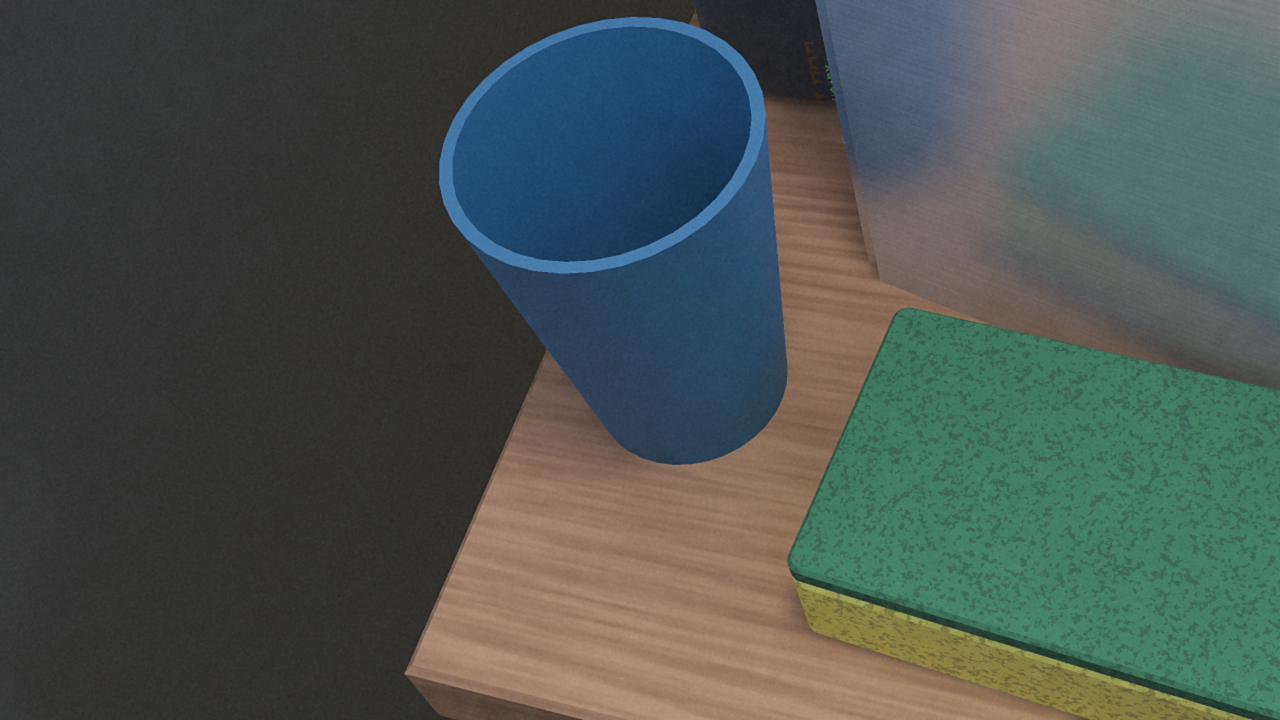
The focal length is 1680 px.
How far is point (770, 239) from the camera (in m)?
0.378
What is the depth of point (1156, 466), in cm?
35.7
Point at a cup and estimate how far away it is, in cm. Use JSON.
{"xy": [618, 183], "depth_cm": 41.5}
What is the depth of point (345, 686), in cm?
82.2
